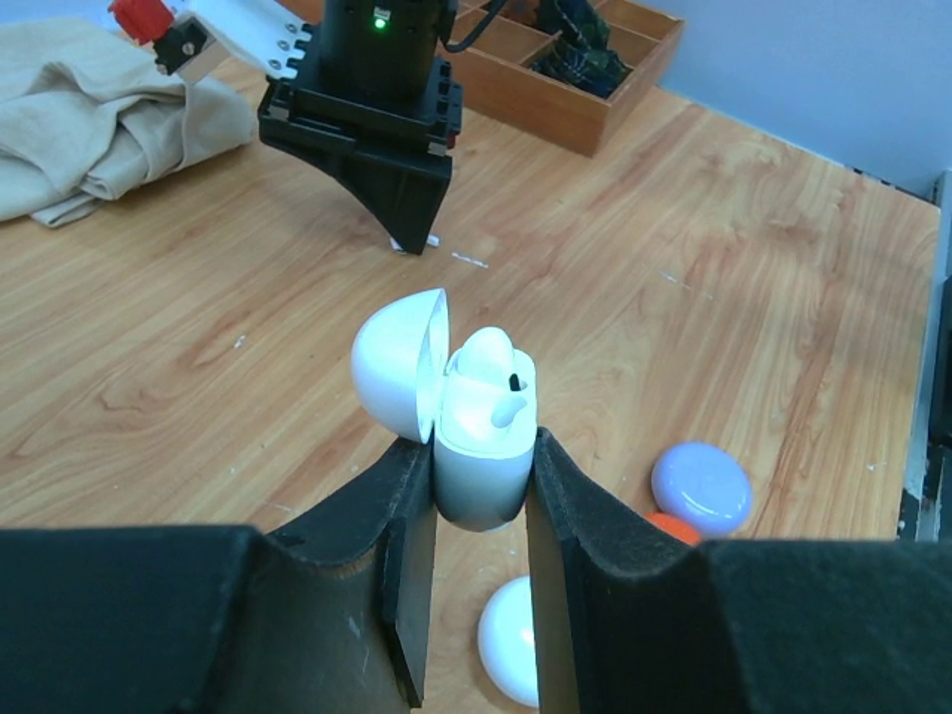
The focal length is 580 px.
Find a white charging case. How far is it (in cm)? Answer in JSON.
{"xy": [424, 393], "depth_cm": 11.2}
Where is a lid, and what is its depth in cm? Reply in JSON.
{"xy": [402, 345], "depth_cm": 11.0}
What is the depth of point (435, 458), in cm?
11.6
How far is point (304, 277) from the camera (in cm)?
35.9
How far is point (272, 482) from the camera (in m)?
0.272
